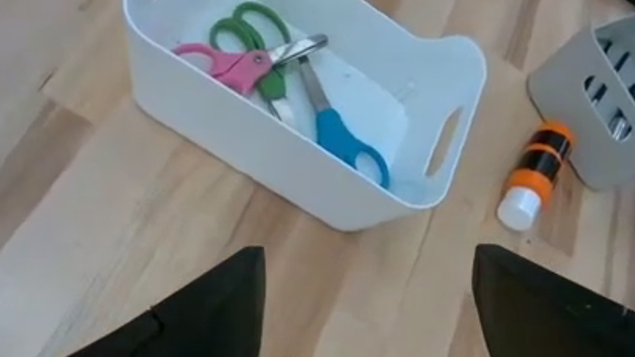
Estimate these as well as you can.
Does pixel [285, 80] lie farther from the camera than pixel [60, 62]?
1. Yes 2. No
1
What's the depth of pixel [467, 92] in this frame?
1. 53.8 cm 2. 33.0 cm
2
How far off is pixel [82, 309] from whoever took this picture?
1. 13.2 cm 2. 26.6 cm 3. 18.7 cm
2
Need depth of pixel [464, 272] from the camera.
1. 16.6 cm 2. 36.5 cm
2
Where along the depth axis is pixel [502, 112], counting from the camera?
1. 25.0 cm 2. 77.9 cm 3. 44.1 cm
3
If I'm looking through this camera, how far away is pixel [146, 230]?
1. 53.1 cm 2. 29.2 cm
2
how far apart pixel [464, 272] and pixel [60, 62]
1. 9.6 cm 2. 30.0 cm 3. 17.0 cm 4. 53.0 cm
2
